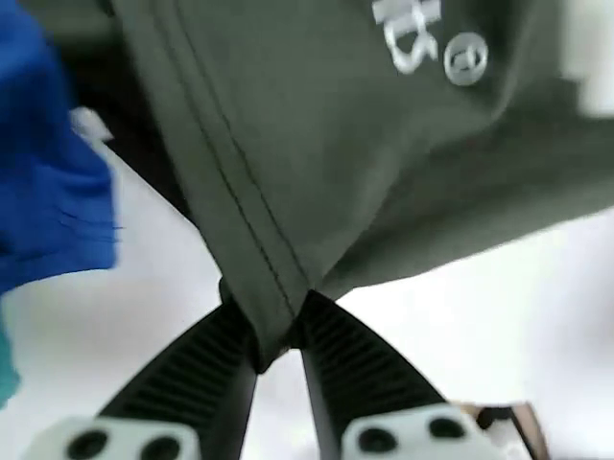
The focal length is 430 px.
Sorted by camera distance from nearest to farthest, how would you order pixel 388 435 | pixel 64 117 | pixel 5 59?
1. pixel 388 435
2. pixel 5 59
3. pixel 64 117

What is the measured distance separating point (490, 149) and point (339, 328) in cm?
10.7

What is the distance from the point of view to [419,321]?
210mm

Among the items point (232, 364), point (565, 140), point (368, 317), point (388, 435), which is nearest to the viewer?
point (388, 435)

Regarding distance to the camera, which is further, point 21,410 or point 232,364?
point 21,410

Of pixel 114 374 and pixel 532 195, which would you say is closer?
pixel 532 195

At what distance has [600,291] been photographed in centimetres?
20.6

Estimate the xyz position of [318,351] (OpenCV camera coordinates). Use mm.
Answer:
(3, 28, 101)

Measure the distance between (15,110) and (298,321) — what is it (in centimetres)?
10.6

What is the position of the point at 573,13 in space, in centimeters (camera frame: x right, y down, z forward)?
(9.6, -7.8, 15.5)

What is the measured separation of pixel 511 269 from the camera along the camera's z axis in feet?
0.654

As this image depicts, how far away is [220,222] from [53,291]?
12.1 centimetres

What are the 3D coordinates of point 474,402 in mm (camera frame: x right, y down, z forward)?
(90, 92, 233)

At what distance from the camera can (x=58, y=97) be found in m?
0.134

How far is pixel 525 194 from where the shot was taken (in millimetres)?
171

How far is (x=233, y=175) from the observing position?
127mm

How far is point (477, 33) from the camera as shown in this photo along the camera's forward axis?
15.6 centimetres

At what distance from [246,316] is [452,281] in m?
0.120

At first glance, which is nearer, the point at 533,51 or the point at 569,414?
the point at 533,51

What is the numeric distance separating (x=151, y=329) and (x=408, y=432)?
16.4 cm

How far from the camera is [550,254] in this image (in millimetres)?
196

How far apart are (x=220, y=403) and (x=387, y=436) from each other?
0.032 metres

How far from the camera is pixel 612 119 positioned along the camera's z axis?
0.554 ft
